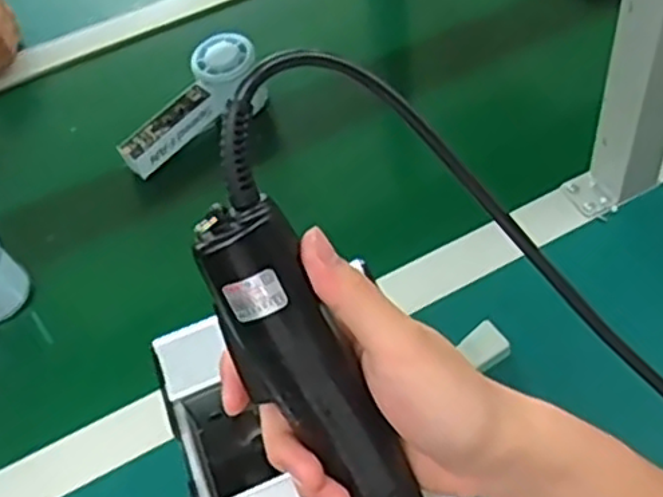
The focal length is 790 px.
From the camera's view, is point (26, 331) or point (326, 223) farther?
point (326, 223)

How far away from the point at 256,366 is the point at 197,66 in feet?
1.486

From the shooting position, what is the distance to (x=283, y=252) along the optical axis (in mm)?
311

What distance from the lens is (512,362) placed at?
0.558 m

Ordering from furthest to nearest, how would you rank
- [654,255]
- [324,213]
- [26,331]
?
[324,213]
[26,331]
[654,255]

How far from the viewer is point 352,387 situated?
1.086 ft

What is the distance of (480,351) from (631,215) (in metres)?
0.173

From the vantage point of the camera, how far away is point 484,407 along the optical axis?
317 millimetres

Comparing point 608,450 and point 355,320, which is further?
point 608,450

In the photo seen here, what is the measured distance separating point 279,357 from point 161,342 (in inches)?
5.21

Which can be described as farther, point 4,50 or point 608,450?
point 4,50

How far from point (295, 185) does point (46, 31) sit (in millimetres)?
334

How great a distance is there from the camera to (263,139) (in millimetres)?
774

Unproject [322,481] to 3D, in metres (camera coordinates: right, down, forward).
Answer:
(-0.003, 0.096, 0.329)

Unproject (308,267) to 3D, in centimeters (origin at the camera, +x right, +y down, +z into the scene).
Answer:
(-0.9, 0.7, 30.9)

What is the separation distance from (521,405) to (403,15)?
28.70 inches

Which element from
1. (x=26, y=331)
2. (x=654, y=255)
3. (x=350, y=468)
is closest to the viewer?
(x=350, y=468)

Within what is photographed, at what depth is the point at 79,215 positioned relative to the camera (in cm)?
69.2

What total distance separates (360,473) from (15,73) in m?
0.646

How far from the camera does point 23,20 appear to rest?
34.88 inches

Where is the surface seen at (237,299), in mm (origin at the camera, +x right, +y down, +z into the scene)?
(-35, 19, 303)

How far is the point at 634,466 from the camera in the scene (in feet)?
1.142

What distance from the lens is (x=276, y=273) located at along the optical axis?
0.985 ft
